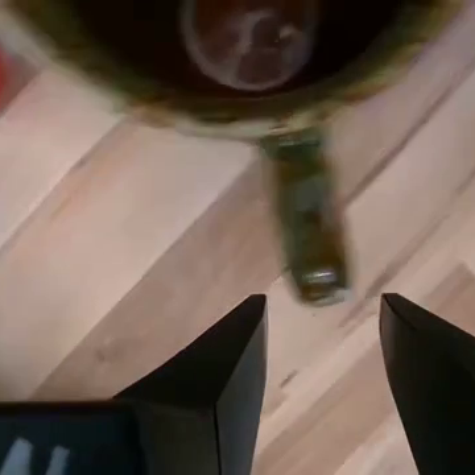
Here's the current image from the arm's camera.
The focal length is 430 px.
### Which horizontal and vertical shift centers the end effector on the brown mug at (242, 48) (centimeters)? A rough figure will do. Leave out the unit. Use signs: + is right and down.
(-3, -7)

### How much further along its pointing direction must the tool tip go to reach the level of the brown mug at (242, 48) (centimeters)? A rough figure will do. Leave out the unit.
10

